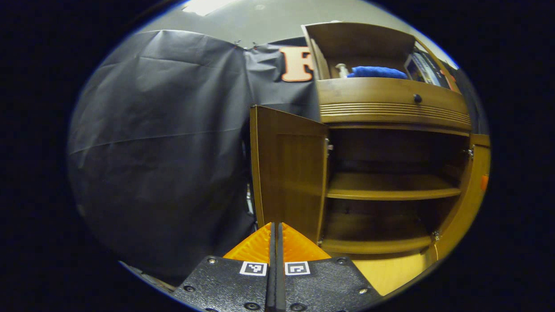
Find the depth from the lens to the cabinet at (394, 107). 24.5 cm
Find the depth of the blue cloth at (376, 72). 26.9 cm
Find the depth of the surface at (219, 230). 59.3 cm
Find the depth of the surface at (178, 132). 40.2 cm
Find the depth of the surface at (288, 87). 71.2 cm
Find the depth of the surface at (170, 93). 35.5 cm
